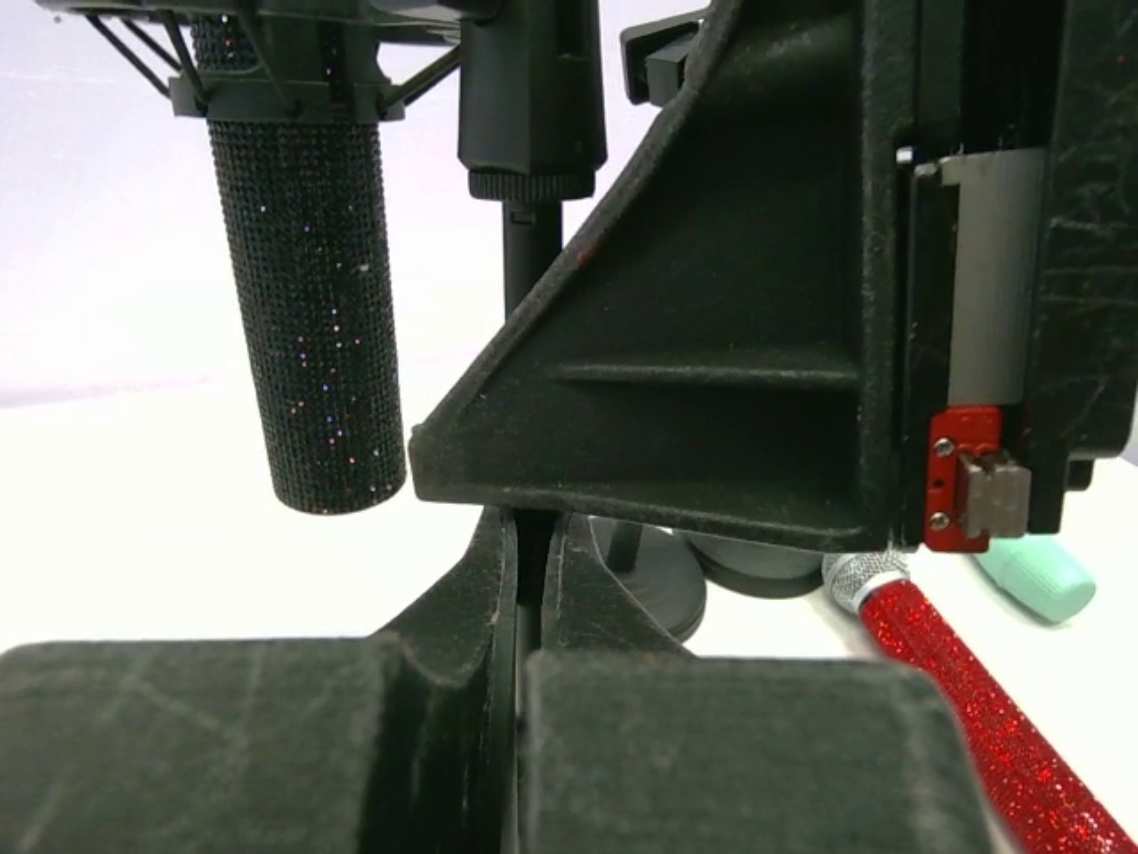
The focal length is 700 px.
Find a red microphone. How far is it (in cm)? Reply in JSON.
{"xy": [1053, 813], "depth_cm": 29.9}
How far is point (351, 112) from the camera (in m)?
0.145
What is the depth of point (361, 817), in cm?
3.7
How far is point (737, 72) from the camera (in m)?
0.082
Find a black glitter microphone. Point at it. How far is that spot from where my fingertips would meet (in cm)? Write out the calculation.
Where the fingertips would meet: at (543, 523), depth ≈ 14.9 cm
Black glitter microphone: at (297, 178), depth ≈ 14.6 cm
Ahead = object depth - fingertip depth = 14.6 - 14.9 = -0.3 cm
Right of the fingertips ≈ -5.2 cm
Down from the fingertips ≈ -7.3 cm
Total distance = √(ahead² + right² + down²) = √((-0.3)² + (-5.2)² + (-7.3)²) = 9.0 cm
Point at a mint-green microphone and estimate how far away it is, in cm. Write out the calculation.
Position in the image: (1033, 570)
Edges: (1014, 597), (1063, 547)
Span in the image = √((1063 - 1014)² + (597 - 547)²) = 70 px
Real span ≈ 4.3 cm
Distance from the camera = focal length · real span / span in the image = 700 · 4.3 / 70 = 43.0 cm
